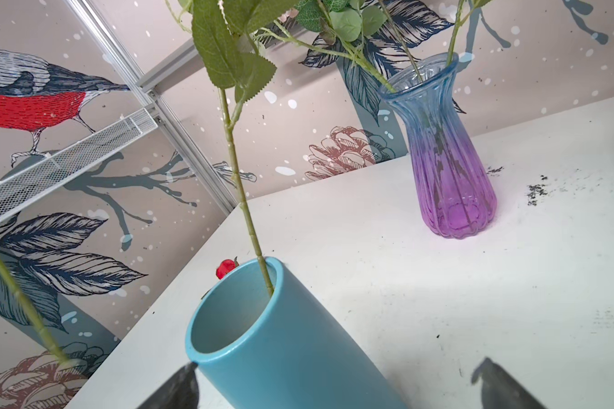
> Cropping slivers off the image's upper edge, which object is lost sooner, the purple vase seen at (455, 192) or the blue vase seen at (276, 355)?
The purple vase.
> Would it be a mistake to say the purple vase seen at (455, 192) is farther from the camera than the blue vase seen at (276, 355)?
No.
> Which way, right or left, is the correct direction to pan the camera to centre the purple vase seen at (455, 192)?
Right.
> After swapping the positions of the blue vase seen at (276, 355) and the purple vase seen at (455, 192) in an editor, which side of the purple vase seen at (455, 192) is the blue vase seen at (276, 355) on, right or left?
Right.
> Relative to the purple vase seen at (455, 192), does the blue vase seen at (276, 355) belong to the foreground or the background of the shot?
The foreground.
